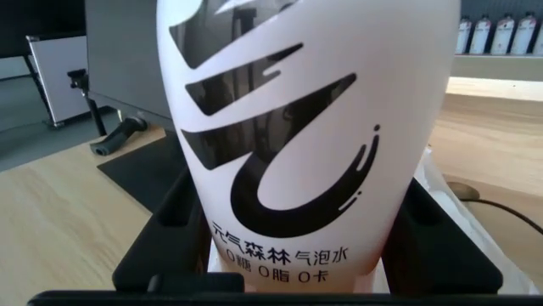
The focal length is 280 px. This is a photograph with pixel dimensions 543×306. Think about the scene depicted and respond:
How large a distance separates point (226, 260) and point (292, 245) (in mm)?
26

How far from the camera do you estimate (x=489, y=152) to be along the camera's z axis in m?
0.386

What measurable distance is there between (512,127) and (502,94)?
125mm

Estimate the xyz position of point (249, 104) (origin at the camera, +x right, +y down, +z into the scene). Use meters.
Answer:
(-0.004, -0.010, 0.055)

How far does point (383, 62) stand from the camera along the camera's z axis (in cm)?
5.0

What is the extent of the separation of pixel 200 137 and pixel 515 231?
0.411 meters

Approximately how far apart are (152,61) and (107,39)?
0.163 meters

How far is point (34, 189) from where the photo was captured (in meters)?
0.496

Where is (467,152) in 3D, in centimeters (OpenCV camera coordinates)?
(28.9, -0.1, 40.2)

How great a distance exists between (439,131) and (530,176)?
124 millimetres

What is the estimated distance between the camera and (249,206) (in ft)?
0.222

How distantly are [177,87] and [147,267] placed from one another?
43mm

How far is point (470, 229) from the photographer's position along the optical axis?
22.3 cm

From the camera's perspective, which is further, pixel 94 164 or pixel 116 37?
pixel 94 164

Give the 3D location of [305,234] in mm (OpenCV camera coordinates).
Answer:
(9, 20, 69)

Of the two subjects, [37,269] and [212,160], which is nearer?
[212,160]

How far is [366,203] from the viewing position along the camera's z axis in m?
0.067

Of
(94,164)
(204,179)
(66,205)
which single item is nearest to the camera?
(204,179)

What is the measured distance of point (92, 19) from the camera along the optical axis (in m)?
0.530

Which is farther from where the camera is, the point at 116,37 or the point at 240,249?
the point at 116,37

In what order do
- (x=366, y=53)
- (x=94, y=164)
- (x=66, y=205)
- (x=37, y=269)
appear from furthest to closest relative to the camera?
(x=94, y=164) > (x=66, y=205) > (x=37, y=269) > (x=366, y=53)

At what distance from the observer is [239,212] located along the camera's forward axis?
0.070 metres

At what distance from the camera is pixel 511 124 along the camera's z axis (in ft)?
1.175
